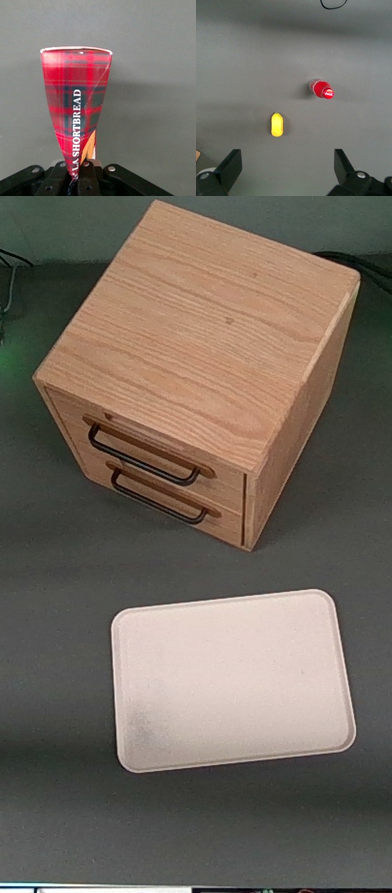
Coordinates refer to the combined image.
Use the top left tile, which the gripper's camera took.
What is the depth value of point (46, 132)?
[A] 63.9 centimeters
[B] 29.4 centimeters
B
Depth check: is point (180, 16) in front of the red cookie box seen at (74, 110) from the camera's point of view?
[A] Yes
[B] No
B
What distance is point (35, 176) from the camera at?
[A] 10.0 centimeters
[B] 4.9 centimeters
A
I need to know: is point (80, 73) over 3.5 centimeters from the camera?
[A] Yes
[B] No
A
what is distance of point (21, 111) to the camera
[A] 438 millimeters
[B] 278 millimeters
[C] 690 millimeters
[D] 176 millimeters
B
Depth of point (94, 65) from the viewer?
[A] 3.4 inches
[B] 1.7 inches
A
